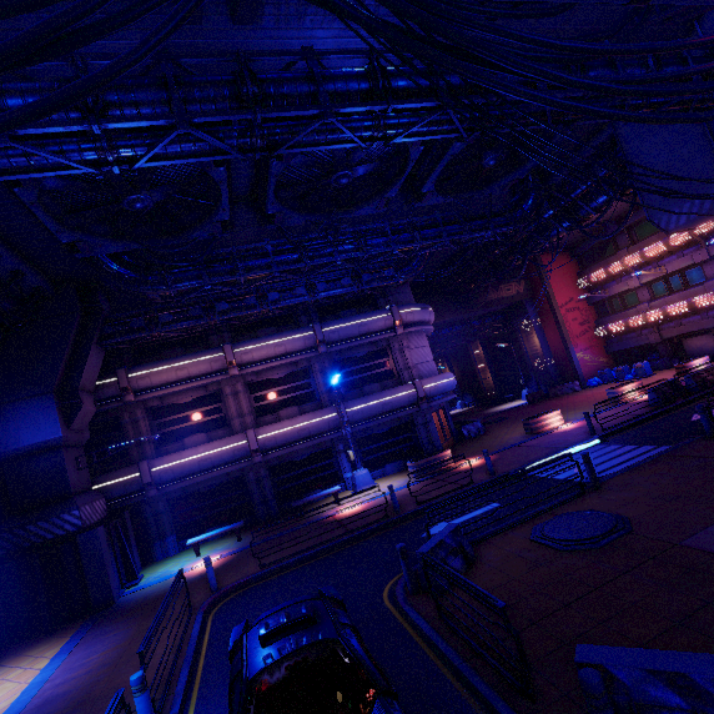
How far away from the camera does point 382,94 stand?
764 centimetres

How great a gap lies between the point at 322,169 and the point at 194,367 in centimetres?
1220

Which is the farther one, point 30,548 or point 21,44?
point 30,548

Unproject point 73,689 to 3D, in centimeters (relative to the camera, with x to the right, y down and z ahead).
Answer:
(-652, 764, 893)

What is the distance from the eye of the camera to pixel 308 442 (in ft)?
70.0

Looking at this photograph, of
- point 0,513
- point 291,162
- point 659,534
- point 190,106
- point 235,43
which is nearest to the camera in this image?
point 190,106

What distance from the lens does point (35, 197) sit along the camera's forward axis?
9861 mm

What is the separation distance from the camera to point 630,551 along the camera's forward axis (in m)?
7.91

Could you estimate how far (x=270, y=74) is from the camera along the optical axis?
724 centimetres

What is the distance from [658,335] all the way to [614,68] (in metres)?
28.6

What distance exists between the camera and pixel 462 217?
17817 millimetres

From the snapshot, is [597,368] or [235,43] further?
[597,368]

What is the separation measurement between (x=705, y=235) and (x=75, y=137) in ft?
115

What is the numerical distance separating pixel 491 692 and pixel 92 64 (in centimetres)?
1105

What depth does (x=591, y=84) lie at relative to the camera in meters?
4.37

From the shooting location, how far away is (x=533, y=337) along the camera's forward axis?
38027 millimetres

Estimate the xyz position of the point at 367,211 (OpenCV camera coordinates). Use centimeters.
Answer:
(41, -571, 1588)

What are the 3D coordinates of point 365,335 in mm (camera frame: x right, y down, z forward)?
(470, -1255, 23525)

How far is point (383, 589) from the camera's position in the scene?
9.74 metres

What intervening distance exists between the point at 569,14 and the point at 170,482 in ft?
75.2

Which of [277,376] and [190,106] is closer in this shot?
[190,106]

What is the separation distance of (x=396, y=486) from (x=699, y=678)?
1603cm

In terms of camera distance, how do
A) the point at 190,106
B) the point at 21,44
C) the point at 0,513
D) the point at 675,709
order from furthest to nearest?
the point at 0,513
the point at 190,106
the point at 675,709
the point at 21,44
